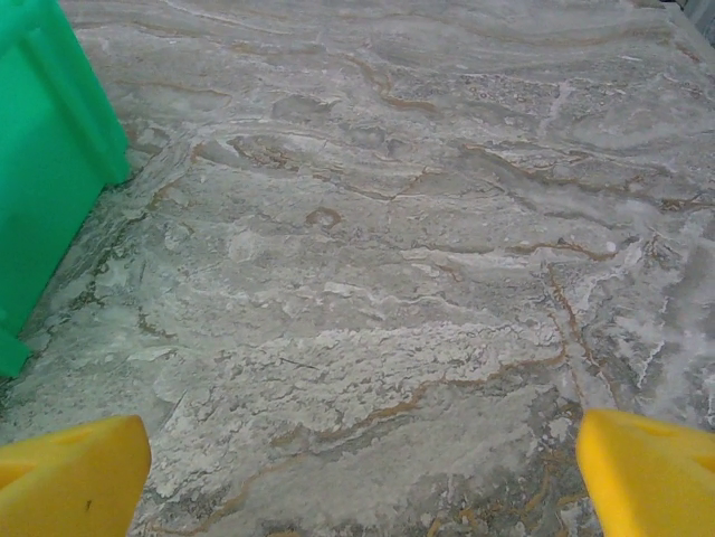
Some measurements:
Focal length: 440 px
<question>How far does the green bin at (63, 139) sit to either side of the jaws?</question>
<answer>Left by 0.112 meters</answer>
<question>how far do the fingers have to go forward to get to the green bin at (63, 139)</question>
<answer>About 0.098 meters</answer>
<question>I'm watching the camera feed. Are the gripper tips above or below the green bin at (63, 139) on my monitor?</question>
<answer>Below</answer>
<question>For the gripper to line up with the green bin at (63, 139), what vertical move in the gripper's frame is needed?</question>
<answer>Up by 0.047 meters</answer>
